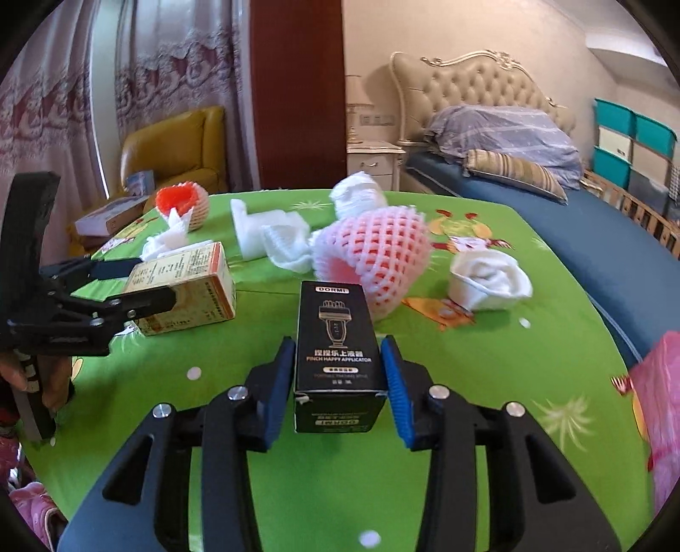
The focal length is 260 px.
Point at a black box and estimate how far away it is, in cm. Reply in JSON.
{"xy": [341, 384], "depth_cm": 9.8}
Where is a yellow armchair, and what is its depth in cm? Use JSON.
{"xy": [182, 148], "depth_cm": 125.7}
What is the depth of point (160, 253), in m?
0.253
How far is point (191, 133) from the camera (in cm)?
123.7
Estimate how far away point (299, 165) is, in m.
0.732
